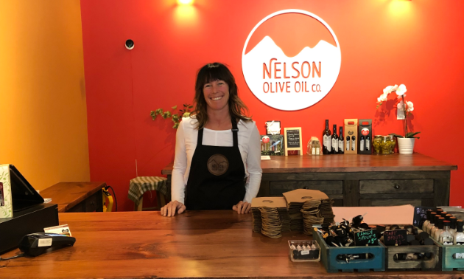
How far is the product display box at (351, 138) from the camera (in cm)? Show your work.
Opposite edges: (351, 118), (350, 153)
Actual size ≈ 37.1 cm
Apparent size = √((351 − 350)² + (153 − 118)²) = 35 px
Focal length ≈ 360 px
Depth = focal length × actual size / apparent size = 360 × 37.1 / 35 = 381.6 cm
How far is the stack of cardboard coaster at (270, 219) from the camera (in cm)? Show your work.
Opposite edges: (271, 196), (271, 237)
Actual size ≈ 17.4 cm
Apparent size = 237 − 196 = 41 px
Depth = focal length × actual size / apparent size = 360 × 17.4 / 41 = 152.8 cm
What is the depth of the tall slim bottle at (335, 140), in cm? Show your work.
Opposite edges: (335, 124), (334, 153)
Actual size ≈ 31.2 cm
Apparent size = √((335 − 334)² + (153 − 124)²) = 29 px
Depth = focal length × actual size / apparent size = 360 × 31.2 / 29 = 387.3 cm
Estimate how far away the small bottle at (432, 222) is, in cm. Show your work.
Opposite edges: (435, 212), (428, 233)
Actual size ≈ 8.3 cm
Apparent size = √((435 − 428)² + (233 − 212)²) = 22 px
Depth = focal length × actual size / apparent size = 360 × 8.3 / 22 = 135.8 cm
